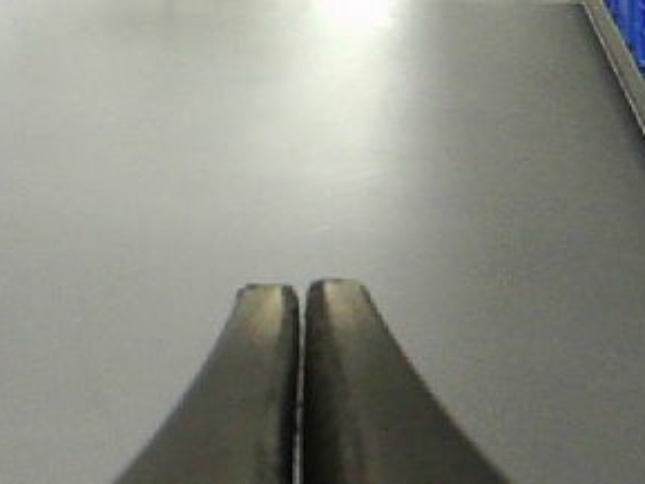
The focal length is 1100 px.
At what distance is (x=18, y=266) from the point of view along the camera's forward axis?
5.753ft

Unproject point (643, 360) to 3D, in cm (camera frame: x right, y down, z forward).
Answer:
(44.4, 16.1, 158.3)

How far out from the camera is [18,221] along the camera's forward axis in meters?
1.861

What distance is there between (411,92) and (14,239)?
885 millimetres

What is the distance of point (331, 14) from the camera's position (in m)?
2.629

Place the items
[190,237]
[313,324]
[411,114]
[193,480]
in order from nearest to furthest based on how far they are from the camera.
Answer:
[193,480] < [313,324] < [190,237] < [411,114]

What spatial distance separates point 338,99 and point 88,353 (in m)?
0.887

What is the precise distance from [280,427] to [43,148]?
80.99 inches

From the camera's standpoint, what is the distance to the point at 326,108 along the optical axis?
2.221 meters

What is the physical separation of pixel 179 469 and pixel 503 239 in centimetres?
177.2

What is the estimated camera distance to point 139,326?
5.356 ft

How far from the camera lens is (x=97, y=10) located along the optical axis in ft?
8.658

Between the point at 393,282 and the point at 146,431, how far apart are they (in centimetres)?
46.8

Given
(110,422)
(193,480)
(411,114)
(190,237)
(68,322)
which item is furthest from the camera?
(411,114)

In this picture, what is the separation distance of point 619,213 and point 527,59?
633 millimetres

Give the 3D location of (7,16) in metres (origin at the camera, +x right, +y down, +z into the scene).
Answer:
(-0.758, -0.539, 2.592)

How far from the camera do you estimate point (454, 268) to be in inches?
69.22

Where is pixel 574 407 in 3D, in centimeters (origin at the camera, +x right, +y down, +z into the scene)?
(32.9, 21.3, 150.2)

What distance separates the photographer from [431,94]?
226.7 centimetres

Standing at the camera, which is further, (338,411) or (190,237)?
(190,237)

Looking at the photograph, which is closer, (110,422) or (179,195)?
(110,422)

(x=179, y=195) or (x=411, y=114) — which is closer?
(x=179, y=195)

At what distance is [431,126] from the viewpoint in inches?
84.93
